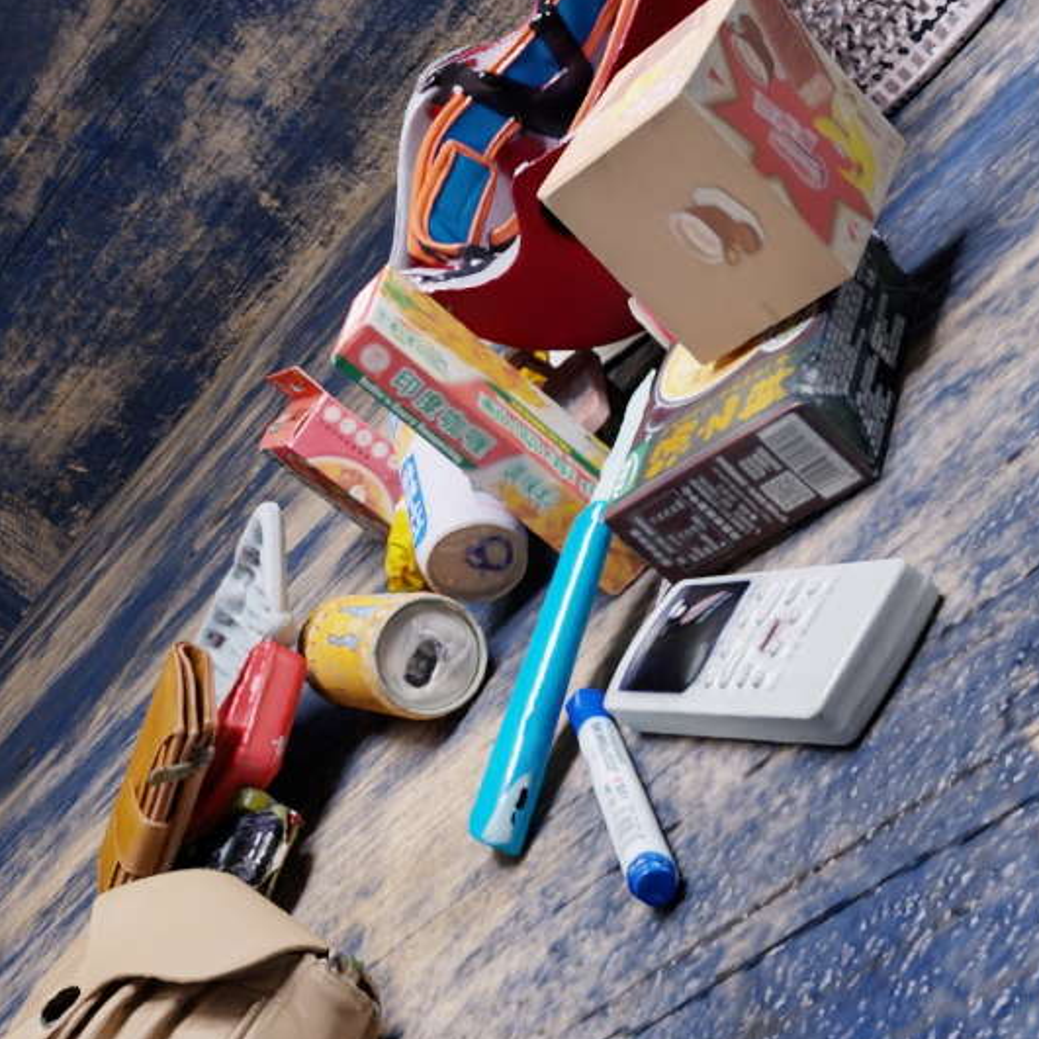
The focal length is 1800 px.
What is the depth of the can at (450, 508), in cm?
88.5
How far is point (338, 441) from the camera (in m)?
1.121
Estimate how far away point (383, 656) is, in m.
0.845
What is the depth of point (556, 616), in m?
0.690
